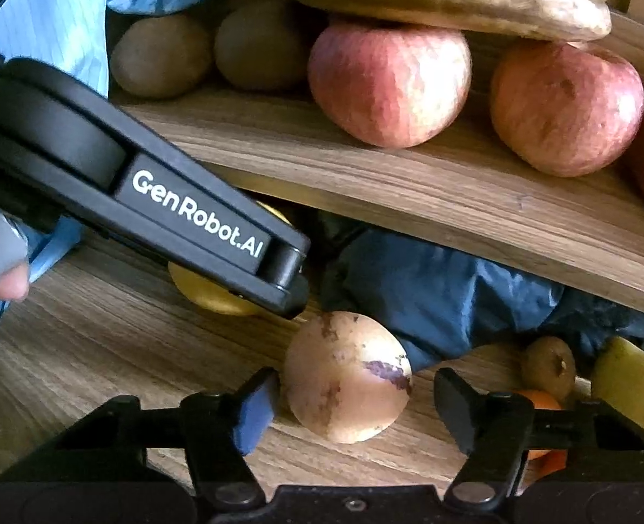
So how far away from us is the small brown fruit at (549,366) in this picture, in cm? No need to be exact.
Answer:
The small brown fruit at (549,366) is at a depth of 15cm.
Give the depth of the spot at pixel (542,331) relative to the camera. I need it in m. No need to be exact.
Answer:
In camera coordinates, the spot at pixel (542,331) has a depth of 0.16m.
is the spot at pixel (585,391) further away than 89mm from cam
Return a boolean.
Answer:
True
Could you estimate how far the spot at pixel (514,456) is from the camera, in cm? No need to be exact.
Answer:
Looking through the camera, the spot at pixel (514,456) is about 6cm away.
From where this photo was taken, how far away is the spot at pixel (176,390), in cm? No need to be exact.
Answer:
The spot at pixel (176,390) has a depth from the camera of 17cm.
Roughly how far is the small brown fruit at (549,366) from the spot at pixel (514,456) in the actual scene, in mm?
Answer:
The segment joining the small brown fruit at (549,366) and the spot at pixel (514,456) has a length of 104mm.
